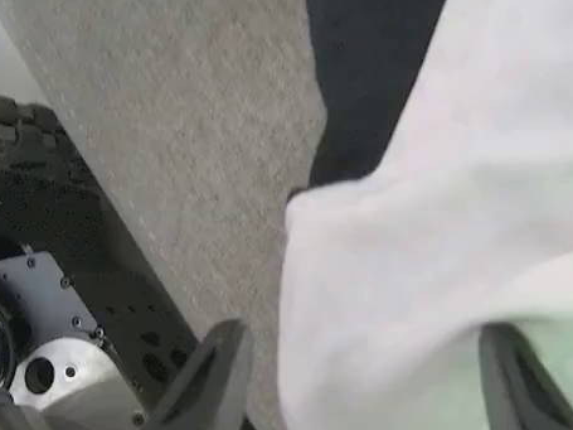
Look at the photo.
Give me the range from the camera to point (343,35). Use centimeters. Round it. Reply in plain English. Its depth is about 16 centimetres.
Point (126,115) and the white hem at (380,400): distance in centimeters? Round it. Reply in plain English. approx 11 centimetres
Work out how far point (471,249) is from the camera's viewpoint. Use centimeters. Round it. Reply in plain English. Depth: 12 centimetres.
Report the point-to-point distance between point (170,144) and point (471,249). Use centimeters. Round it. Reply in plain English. The distance is about 10 centimetres.
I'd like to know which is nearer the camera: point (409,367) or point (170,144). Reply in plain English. That would be point (409,367).
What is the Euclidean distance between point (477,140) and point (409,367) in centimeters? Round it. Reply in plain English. I'd say 5 centimetres.
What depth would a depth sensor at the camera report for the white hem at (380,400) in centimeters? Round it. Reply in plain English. About 13 centimetres from the camera.
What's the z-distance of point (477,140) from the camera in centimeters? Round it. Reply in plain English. Approximately 12 centimetres.
